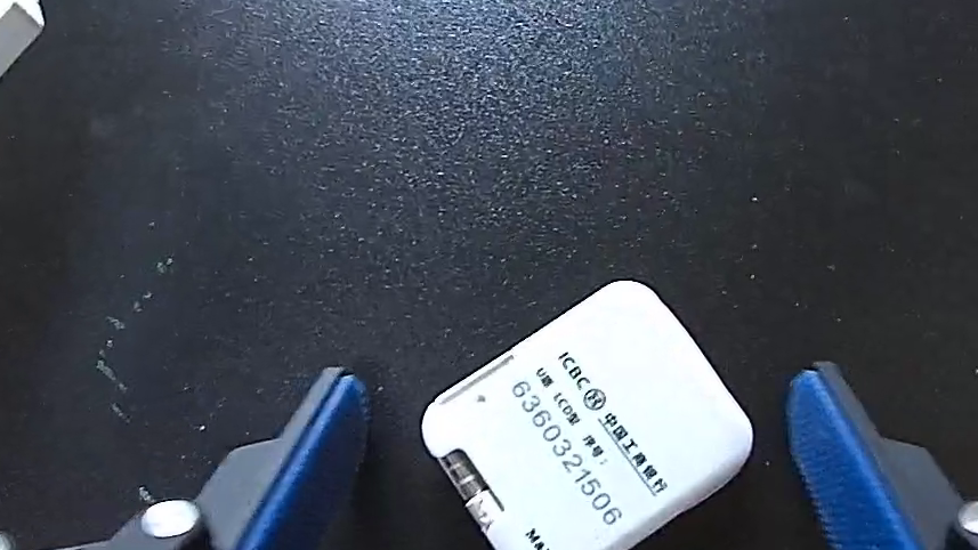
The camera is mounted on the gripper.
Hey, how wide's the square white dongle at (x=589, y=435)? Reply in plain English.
The real-world width of the square white dongle at (x=589, y=435) is close to 4.7 cm.
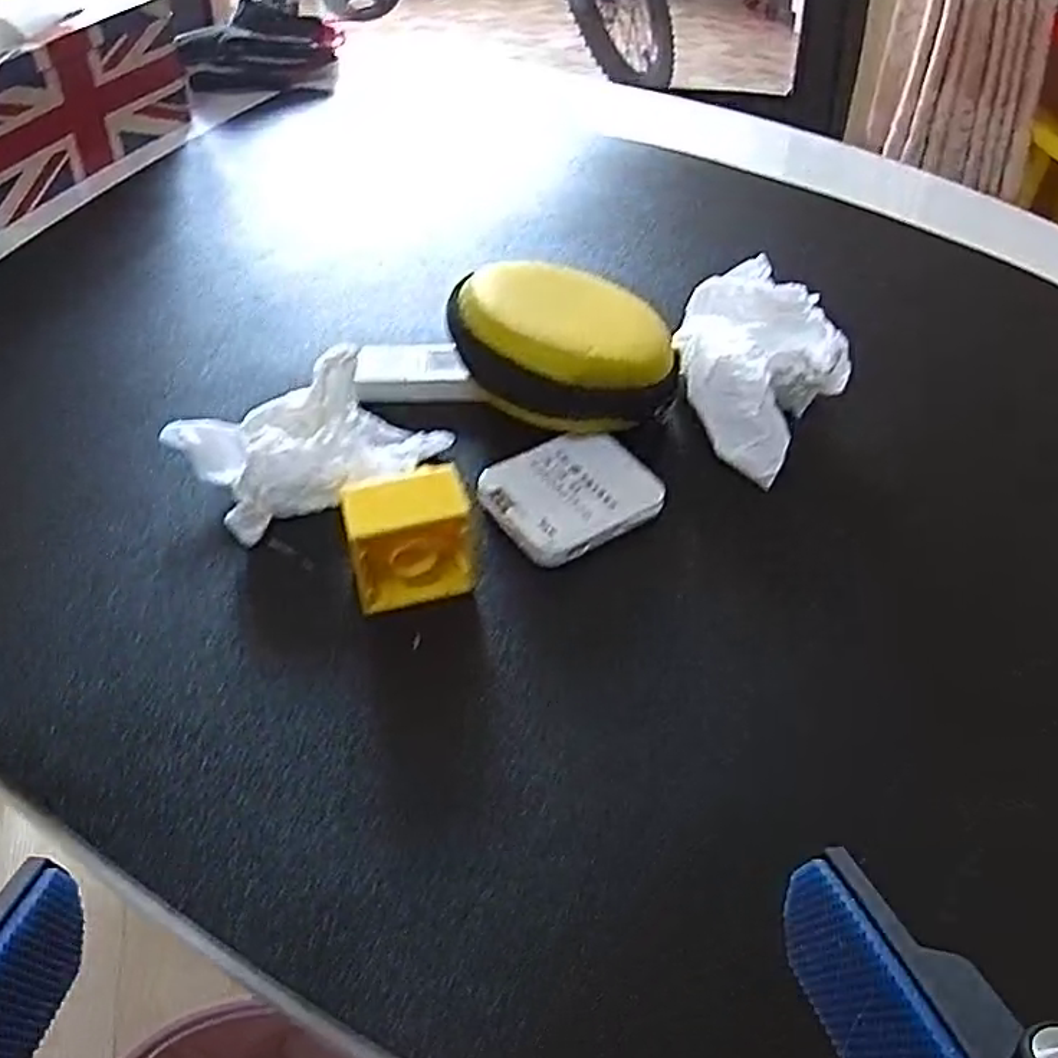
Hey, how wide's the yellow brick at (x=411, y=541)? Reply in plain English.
The real-world width of the yellow brick at (x=411, y=541) is close to 3.4 cm.
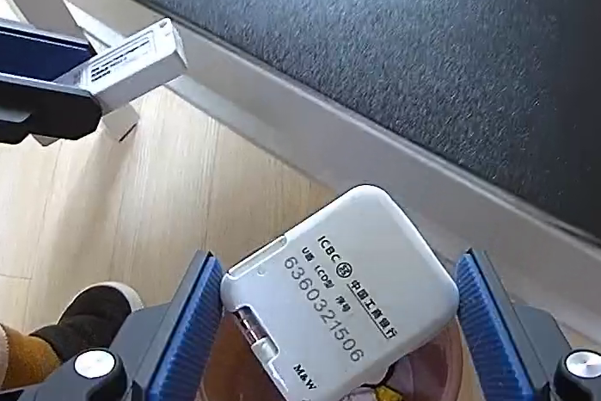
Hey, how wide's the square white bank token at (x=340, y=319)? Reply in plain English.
The real-world width of the square white bank token at (x=340, y=319) is close to 4.7 cm.
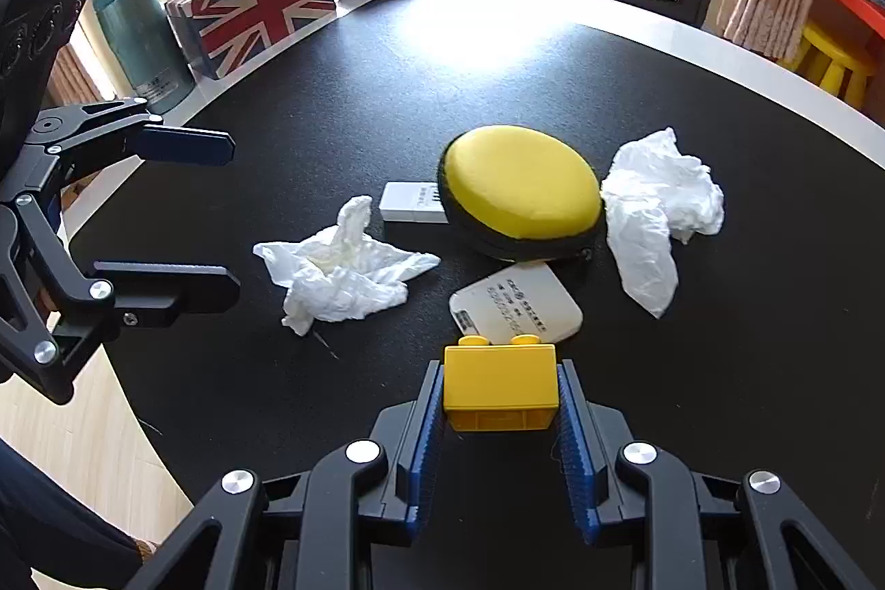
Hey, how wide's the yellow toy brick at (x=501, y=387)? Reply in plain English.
The real-world width of the yellow toy brick at (x=501, y=387) is close to 3.1 cm.
